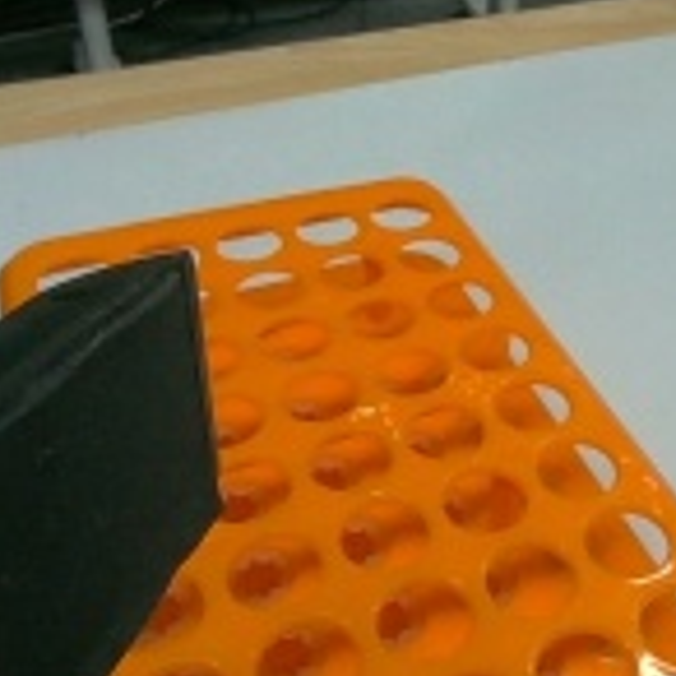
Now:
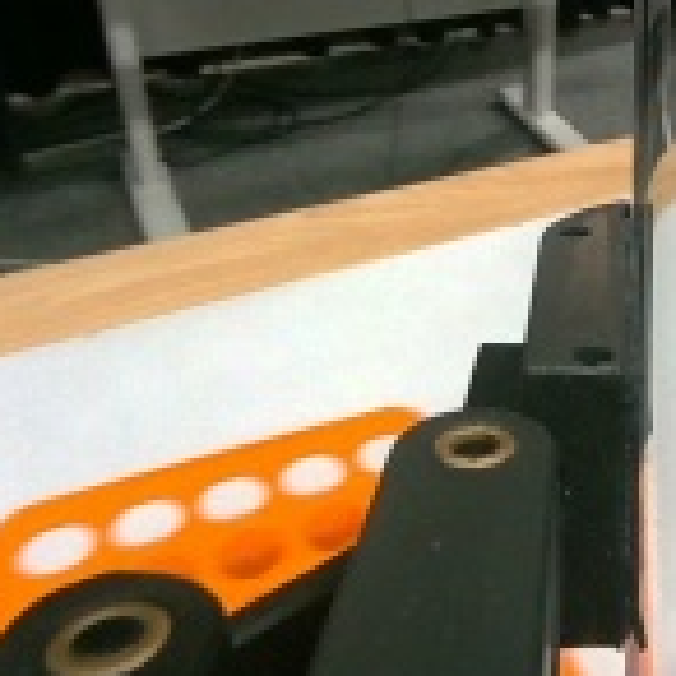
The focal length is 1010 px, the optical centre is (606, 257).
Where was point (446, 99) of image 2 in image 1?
[409, 6]
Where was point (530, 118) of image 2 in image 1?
hidden
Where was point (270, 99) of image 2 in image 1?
out of view
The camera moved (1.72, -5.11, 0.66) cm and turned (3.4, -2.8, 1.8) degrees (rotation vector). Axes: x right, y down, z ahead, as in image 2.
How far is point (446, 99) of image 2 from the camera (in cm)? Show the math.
In image 1: (409, 6)
Lens distortion: small
Corrected for the turn = (409, 6) rotated by (-3.4, 2.8, -1.8) degrees = (455, 76)
Parallax in y = 76 − 99 = -23 px
Pixels from centre = 76 − 257 = -181 px
Depth = (focal length × move down − pixels from centre × move ahead) ÷ parallax = (1010 × (-5.11) − (-181) × 0.66) ÷ (-23) = (-5161.1 − (-119.46)) ÷ (-23) = -5041.64 ÷ (-23) = 219.2 cm
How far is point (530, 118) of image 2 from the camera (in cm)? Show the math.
In image 1: hidden, so can't triangulate
Depth ≈ 203.0 cm
